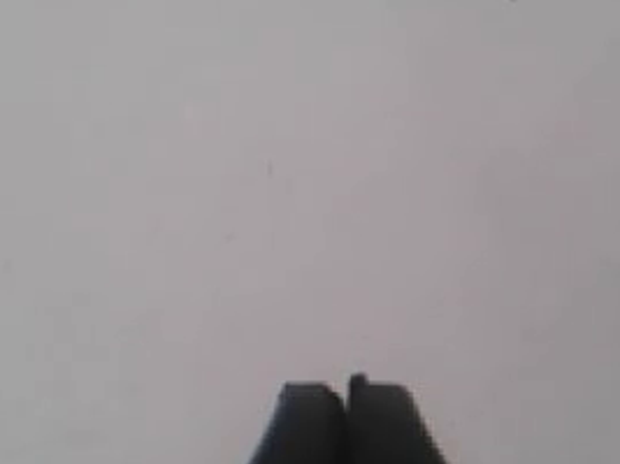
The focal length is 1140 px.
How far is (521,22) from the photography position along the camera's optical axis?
0.41 m

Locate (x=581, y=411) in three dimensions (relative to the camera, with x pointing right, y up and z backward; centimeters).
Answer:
(6.7, -4.4, -28.6)

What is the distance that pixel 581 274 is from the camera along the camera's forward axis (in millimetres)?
320

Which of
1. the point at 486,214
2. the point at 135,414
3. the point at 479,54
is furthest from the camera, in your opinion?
the point at 479,54

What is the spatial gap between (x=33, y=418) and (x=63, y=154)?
0.350 ft

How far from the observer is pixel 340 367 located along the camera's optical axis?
0.30 meters

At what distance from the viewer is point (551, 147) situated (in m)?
0.36

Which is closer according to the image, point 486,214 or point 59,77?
point 486,214

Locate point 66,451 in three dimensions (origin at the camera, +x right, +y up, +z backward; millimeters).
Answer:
(-60, -54, -288)

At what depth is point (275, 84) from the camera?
0.39m

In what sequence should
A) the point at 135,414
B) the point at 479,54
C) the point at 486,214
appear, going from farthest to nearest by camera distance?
the point at 479,54 → the point at 486,214 → the point at 135,414

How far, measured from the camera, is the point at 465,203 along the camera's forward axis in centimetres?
34.4

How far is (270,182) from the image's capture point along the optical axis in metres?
0.36

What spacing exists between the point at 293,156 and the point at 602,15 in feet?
0.44

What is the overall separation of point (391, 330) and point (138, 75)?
5.89 inches

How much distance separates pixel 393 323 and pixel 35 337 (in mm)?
98

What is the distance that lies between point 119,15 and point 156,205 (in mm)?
112

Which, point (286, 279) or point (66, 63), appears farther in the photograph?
point (66, 63)

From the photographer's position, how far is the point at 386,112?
0.38 m

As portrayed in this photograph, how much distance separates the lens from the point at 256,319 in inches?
12.43

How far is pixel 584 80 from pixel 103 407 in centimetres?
19.6

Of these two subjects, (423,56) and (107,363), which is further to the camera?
(423,56)

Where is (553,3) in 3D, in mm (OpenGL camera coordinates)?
(91, 85, -420)
